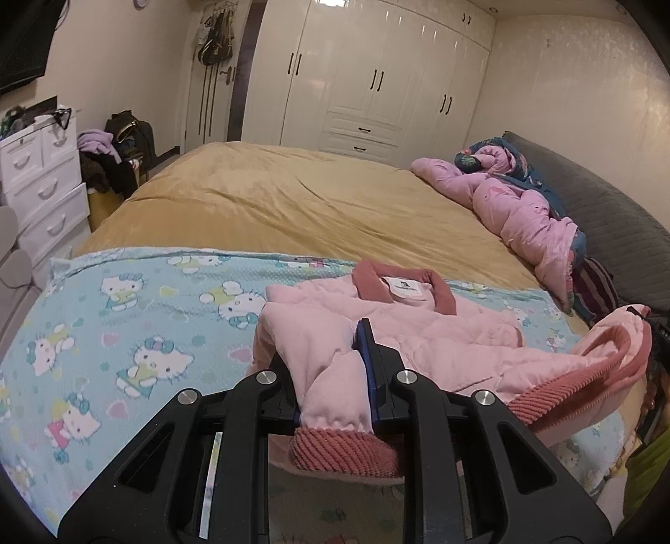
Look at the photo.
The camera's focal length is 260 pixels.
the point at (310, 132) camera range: 224.6 cm
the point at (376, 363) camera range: 8.9 cm
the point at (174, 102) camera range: 210.1 cm
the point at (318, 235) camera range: 66.1 cm
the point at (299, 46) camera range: 167.9 cm
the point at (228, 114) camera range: 215.1 cm
